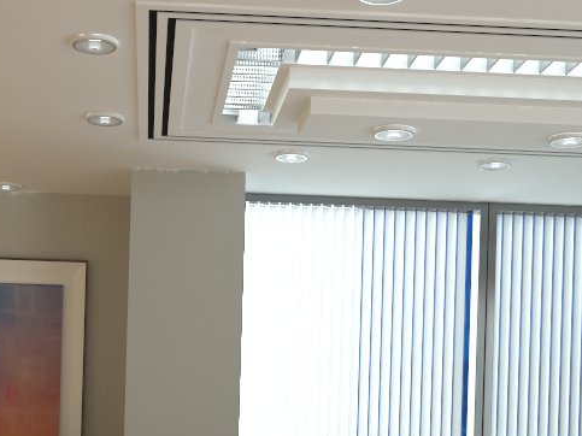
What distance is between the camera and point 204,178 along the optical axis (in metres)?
7.55

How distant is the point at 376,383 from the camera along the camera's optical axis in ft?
27.0

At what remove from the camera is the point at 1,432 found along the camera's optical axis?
788cm

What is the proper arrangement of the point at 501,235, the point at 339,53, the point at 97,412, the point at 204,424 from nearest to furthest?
1. the point at 339,53
2. the point at 204,424
3. the point at 97,412
4. the point at 501,235

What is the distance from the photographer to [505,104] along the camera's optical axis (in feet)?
18.6

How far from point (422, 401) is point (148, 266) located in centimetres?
243

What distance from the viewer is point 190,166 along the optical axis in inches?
293

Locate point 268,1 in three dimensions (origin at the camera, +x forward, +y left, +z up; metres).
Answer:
(4.66, 0.10, 0.88)

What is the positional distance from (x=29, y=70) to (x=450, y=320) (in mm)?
4153

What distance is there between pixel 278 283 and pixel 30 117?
104 inches

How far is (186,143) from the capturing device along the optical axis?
687 cm

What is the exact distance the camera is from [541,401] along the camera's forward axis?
27.4ft

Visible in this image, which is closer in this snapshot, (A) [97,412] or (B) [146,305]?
(B) [146,305]

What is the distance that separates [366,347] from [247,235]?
1.27 meters

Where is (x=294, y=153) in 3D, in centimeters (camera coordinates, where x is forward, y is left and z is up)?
(701, -2, 40)

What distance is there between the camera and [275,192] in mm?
8208

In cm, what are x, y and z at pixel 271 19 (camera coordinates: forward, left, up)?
(481, 9, 83)

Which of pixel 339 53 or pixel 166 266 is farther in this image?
pixel 166 266

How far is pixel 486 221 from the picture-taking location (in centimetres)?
846

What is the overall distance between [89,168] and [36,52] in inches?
91.3

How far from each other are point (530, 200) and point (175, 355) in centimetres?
301

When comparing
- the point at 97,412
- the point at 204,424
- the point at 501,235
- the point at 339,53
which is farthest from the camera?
the point at 501,235

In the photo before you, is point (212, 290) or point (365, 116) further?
point (212, 290)
